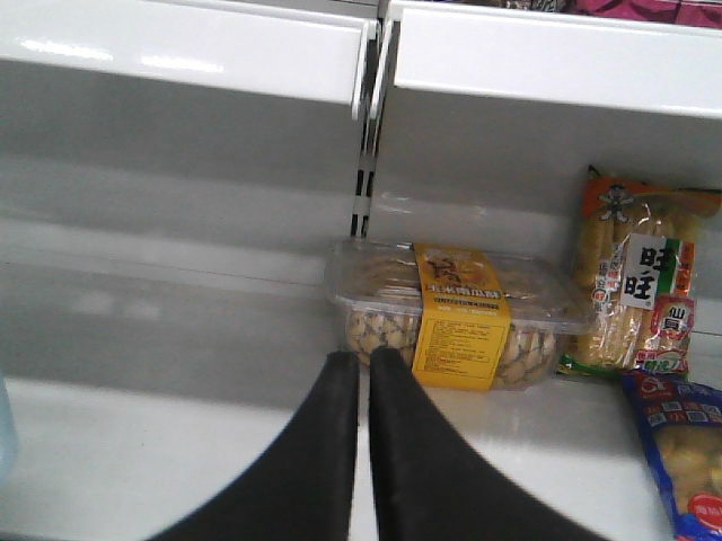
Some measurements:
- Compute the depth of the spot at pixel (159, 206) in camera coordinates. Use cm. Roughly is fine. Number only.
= 61
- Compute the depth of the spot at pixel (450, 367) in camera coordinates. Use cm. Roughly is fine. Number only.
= 49
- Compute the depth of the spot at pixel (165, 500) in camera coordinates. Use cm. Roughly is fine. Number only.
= 37
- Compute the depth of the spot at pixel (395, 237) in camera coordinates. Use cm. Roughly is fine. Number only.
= 61
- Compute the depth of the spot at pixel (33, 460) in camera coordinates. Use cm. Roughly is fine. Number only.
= 39
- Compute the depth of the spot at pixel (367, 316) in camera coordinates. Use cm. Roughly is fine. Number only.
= 48
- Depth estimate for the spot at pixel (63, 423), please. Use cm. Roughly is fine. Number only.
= 42
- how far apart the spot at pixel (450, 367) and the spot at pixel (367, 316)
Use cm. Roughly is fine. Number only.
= 9
